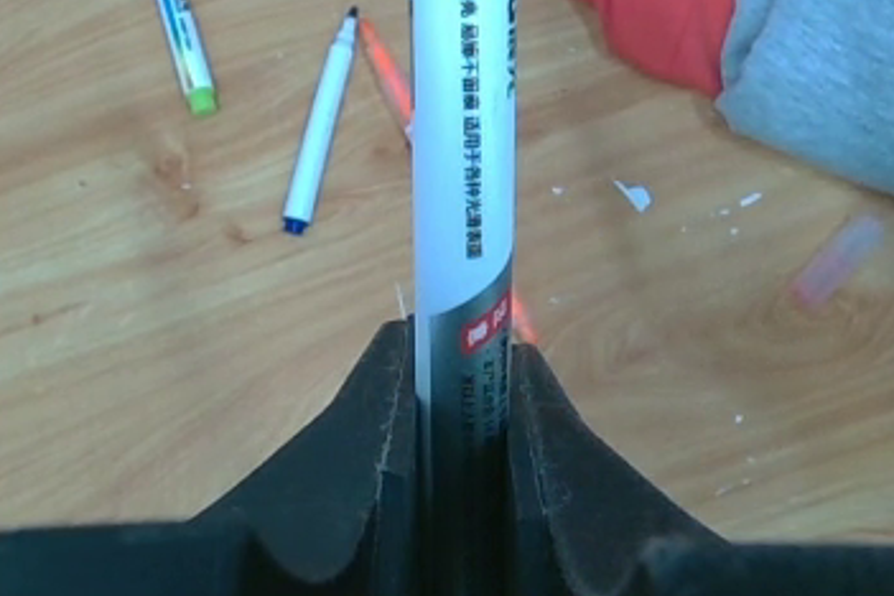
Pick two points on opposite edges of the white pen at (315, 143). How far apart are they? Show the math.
Actual span ≈ 8.6 cm
Edge pixels: (293, 234), (349, 9)
Span in pixels = sqrt((349 - 293)^2 + (234 - 9)^2) = 232 px
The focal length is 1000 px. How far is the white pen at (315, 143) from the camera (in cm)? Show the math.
Distance = focal length * actual span / span in pixels = 1000 * 8.6 / 232 = 37.1 cm
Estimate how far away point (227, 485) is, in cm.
34.2
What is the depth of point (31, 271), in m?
0.355
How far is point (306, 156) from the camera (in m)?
0.356
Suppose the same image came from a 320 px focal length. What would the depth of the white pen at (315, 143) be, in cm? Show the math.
Distance = focal length * actual span / span in pixels = 320 * 8.6 / 232 = 11.9 cm
